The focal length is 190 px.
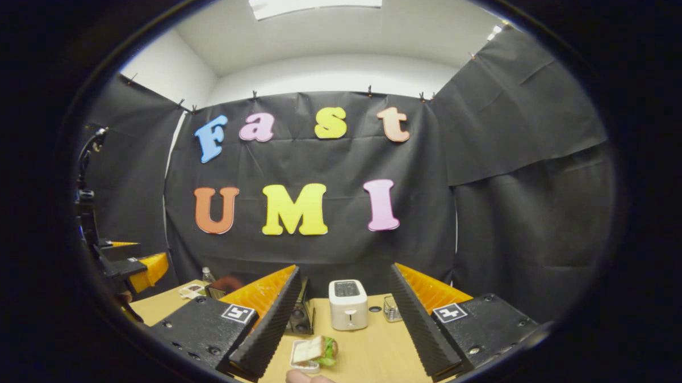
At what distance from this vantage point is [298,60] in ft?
4.852

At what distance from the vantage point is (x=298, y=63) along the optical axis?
146.0 centimetres

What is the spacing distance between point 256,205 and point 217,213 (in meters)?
0.267

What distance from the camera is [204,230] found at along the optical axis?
0.858 metres

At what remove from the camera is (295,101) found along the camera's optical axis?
1067mm

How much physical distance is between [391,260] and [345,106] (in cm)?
108.7

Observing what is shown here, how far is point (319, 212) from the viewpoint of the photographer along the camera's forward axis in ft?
3.078

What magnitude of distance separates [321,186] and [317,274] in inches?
20.86

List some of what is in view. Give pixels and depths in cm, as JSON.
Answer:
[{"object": "white toaster", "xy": [348, 304], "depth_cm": 45.2}]

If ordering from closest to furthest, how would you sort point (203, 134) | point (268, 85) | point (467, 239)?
point (467, 239), point (203, 134), point (268, 85)

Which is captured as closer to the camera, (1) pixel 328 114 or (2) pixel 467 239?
(2) pixel 467 239

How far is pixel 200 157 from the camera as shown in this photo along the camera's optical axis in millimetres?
946

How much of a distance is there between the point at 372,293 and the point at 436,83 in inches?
85.87

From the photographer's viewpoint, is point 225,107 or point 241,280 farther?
point 225,107

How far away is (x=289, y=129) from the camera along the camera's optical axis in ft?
3.383

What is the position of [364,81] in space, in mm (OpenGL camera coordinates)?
(201, 1065, -1297)

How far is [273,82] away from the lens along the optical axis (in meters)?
1.387

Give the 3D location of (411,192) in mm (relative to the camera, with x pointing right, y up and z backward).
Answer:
(397, -6, -970)
